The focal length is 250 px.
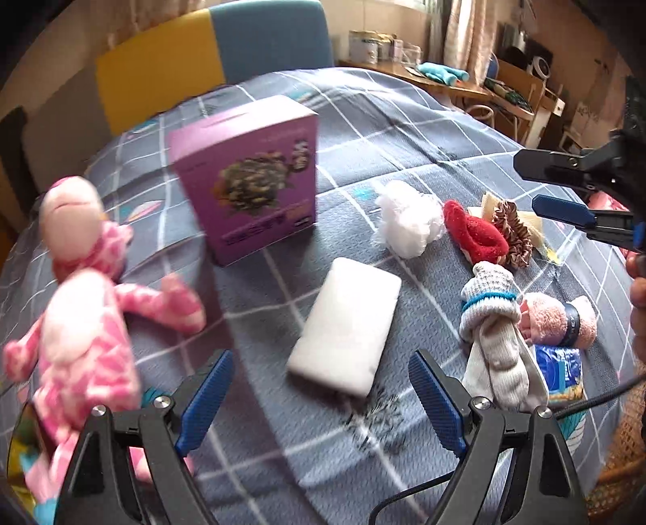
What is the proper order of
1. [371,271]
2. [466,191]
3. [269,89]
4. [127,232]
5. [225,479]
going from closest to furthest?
[225,479], [371,271], [127,232], [466,191], [269,89]

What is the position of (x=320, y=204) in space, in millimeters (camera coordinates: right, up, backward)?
(-1, 82, -255)

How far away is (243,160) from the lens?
0.464 ft

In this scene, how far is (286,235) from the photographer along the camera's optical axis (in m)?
0.230

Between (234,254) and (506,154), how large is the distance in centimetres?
53.2

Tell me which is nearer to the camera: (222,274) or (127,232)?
(222,274)

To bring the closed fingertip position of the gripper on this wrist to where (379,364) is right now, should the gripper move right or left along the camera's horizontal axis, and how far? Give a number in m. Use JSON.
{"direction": "right", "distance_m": 0.043}

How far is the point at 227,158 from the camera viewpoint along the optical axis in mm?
134

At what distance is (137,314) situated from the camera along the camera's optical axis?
0.183 meters

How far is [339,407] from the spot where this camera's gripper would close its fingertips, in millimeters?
55

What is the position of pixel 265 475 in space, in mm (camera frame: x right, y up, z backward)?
(-36, -127, -123)

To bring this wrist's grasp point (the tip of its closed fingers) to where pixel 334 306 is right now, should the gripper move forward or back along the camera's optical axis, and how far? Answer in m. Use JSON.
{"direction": "forward", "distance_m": 0.046}

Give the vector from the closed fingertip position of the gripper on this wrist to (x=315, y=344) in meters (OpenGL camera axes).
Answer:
(-0.003, -0.007, -0.031)

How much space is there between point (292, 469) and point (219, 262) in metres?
0.176

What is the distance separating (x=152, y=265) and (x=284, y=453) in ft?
0.698

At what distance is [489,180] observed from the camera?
11.49 inches

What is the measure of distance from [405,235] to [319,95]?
0.344 m

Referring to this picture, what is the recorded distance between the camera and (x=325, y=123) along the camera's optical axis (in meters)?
0.348

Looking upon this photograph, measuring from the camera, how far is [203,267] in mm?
207

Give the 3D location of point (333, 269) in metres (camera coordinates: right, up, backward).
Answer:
(0.010, 0.010, -0.195)

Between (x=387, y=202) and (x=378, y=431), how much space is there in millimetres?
182

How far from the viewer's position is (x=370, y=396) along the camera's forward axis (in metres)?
0.156

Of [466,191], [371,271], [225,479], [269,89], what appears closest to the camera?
[225,479]

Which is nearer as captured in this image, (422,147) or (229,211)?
(229,211)

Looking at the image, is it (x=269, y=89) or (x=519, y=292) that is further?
(x=269, y=89)

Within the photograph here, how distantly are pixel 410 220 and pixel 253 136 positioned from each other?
0.139m

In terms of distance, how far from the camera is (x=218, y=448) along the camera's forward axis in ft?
0.432
